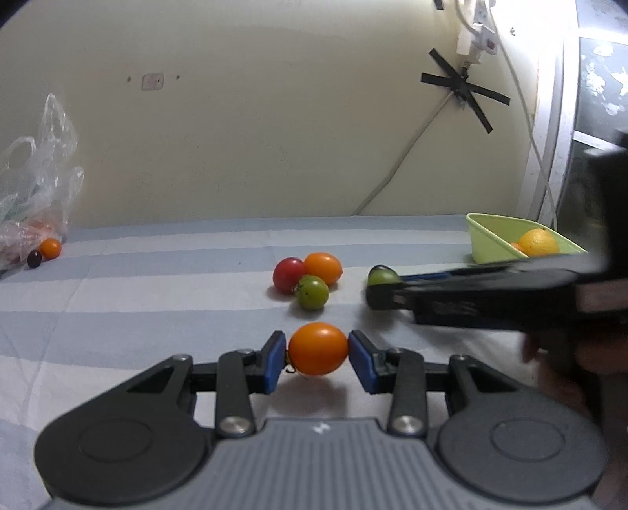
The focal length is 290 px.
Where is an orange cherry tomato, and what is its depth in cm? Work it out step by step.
Pixel: (324, 266)
Edges: (306, 257), (340, 276)
Size in the image = √((340 − 306)² + (276 − 257)²) = 39 px
Actual size ≈ 3.4 cm
Depth = focal length × actual size / size in the image = 290 × 3.4 / 39 = 25.3 cm
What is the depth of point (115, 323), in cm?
18.4
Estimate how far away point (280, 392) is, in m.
0.155
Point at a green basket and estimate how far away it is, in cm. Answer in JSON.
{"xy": [487, 232], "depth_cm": 28.5}
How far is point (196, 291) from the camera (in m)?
0.238
